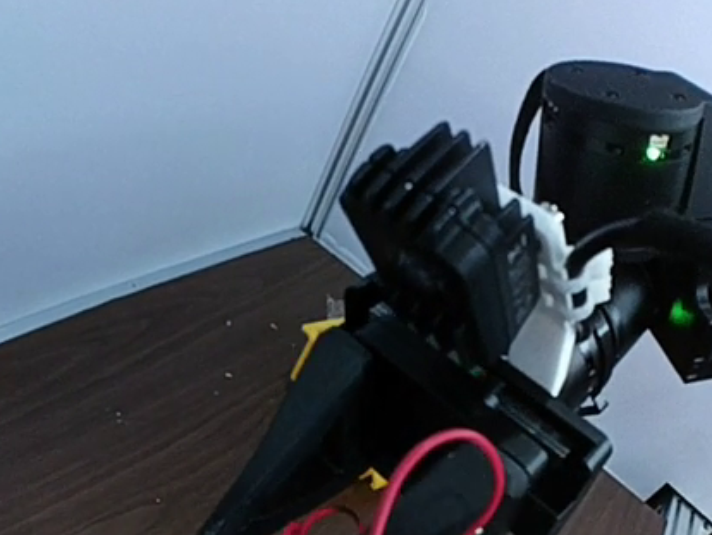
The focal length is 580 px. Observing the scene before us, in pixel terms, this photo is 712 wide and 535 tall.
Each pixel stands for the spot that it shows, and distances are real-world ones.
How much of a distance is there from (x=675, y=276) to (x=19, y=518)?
47.8 centimetres

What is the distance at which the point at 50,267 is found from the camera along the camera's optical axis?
1.848 ft

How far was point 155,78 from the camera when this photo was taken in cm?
53.8

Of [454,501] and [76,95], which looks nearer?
[454,501]

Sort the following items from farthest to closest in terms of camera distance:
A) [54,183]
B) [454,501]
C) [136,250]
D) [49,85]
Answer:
[136,250] → [54,183] → [49,85] → [454,501]

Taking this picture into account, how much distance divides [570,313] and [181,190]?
0.57m

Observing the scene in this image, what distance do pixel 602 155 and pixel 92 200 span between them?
0.53 m

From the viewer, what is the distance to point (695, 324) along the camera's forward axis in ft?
0.67

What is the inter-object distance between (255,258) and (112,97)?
1.142ft

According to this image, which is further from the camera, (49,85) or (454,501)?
(49,85)

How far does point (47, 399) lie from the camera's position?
48.4 centimetres

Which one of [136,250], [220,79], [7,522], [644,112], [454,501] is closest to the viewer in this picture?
[454,501]

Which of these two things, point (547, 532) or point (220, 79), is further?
point (220, 79)

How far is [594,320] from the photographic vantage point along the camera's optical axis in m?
0.20

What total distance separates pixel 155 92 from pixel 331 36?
265 mm

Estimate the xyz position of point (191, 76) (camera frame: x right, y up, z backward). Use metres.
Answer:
(-0.172, 0.205, -0.577)

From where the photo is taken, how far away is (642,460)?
2.472 feet

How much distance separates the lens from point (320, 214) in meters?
0.95

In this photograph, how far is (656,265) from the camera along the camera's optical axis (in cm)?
22.3

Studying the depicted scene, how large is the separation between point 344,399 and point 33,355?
1.584ft

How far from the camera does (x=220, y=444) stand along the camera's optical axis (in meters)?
0.53

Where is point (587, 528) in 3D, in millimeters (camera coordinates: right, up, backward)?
(283, -312, -612)

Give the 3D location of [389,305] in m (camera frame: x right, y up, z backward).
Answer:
(0.011, -0.012, -0.186)
